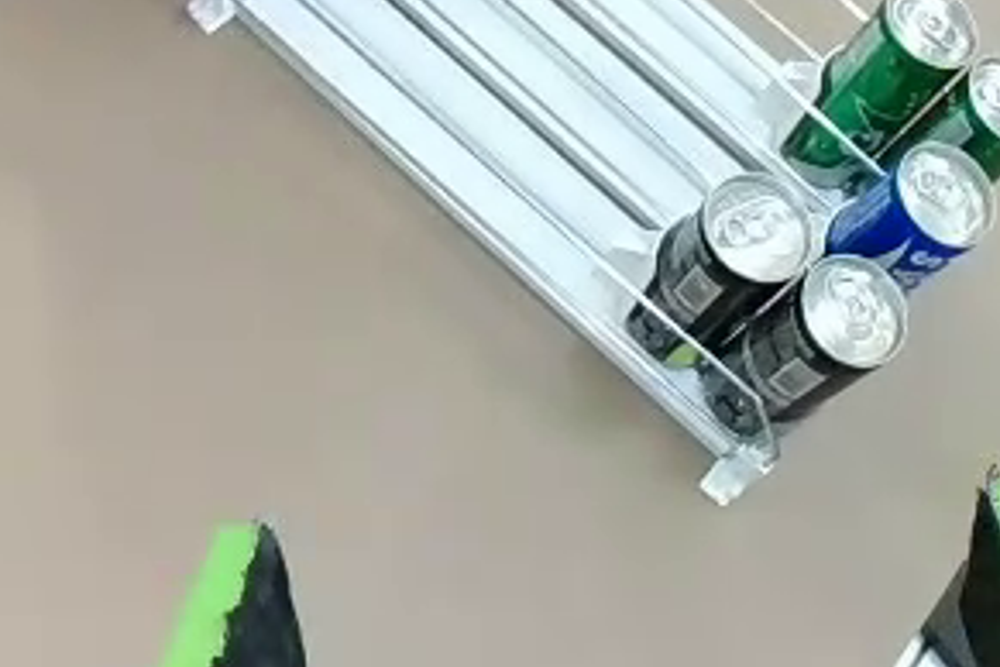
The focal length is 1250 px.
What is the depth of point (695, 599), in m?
0.576
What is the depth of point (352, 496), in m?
0.557
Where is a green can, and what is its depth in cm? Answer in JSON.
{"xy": [915, 46], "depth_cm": 57.5}
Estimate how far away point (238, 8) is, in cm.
64.7
